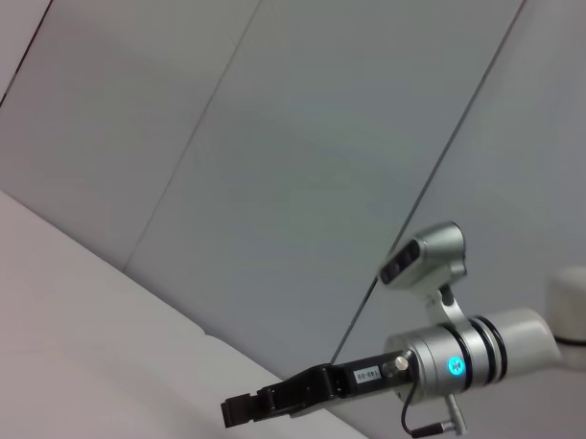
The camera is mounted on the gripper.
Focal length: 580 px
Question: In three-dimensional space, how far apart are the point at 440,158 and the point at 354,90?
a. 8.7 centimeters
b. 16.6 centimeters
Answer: b.

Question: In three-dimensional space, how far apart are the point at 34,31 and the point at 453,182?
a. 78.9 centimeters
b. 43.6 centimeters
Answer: a.

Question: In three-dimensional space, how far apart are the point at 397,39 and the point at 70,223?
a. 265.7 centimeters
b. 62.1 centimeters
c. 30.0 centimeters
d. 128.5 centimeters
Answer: b.

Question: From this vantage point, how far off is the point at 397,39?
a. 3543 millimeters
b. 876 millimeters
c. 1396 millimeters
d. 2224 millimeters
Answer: b.

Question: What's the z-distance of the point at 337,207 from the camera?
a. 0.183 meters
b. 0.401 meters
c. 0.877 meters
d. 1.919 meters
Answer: c.

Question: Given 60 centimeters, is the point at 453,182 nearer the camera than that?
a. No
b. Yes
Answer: a.

